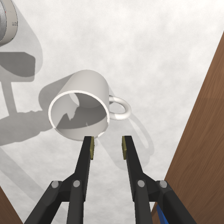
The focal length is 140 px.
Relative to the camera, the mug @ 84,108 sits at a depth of 271 mm.
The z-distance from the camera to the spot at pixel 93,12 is 194 mm.
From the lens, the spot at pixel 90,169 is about 383 mm away.
